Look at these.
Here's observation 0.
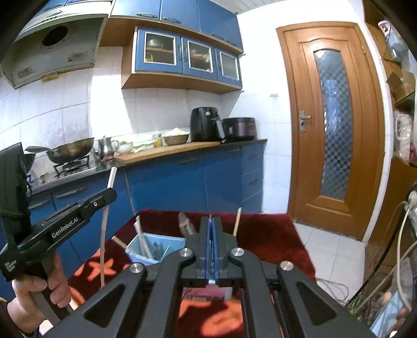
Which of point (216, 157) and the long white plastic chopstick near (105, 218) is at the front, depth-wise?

long white plastic chopstick near (105, 218)

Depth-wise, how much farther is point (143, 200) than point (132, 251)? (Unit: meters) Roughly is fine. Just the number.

0.49

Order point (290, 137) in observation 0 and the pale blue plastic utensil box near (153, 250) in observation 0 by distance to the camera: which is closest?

pale blue plastic utensil box near (153, 250) in observation 0

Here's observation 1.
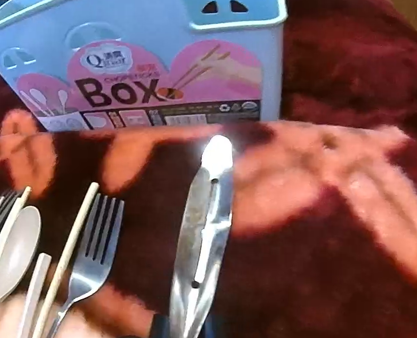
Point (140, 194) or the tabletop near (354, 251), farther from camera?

point (140, 194)

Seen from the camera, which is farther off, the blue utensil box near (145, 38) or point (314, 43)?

point (314, 43)

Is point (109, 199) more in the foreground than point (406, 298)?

no

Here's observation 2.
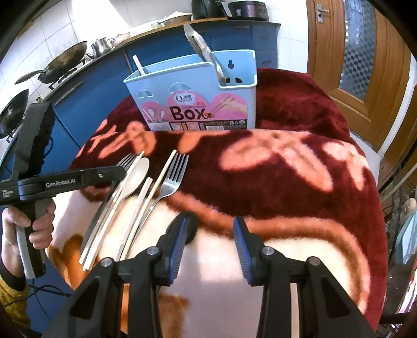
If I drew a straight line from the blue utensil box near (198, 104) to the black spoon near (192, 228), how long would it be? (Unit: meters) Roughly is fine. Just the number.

0.16

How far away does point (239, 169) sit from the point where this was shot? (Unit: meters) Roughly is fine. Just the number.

0.18

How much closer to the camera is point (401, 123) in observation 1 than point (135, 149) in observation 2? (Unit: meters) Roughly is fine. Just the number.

0.04

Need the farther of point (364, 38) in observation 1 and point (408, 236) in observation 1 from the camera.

point (364, 38) in observation 1

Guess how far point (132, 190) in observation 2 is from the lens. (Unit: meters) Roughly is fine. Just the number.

0.18

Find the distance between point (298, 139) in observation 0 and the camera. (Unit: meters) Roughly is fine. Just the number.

1.20

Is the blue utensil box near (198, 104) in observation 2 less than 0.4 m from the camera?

yes

